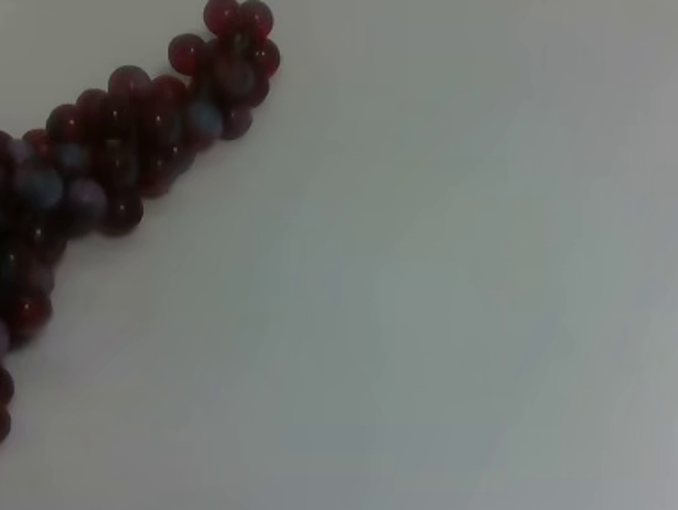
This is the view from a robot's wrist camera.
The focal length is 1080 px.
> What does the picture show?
A bunch of dark red grapes lies at the left side of a plain, pale surface.
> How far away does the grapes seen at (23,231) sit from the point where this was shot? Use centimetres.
41.5
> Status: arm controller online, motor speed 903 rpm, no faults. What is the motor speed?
The motor speed is 903 rpm.
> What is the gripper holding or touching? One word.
Nothing
